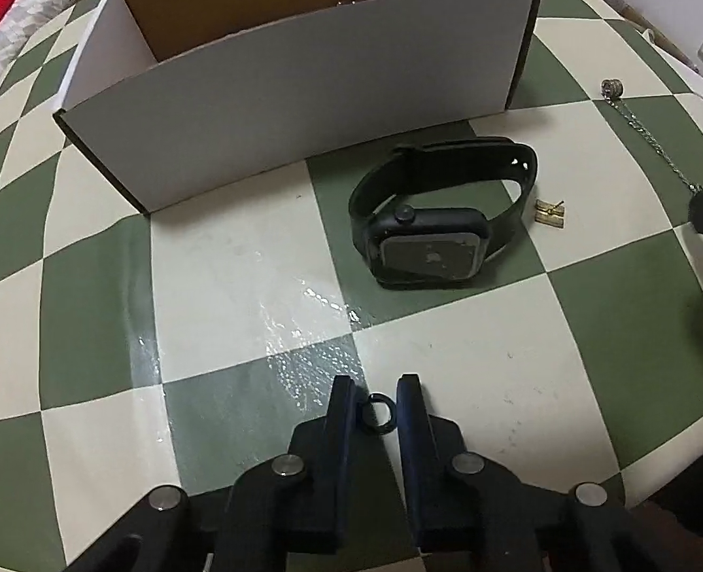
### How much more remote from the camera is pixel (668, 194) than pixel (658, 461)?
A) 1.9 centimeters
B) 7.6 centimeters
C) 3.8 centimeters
C

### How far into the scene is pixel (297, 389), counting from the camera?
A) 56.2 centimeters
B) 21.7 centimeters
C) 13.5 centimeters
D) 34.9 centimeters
C

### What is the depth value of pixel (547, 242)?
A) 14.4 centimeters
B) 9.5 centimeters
A

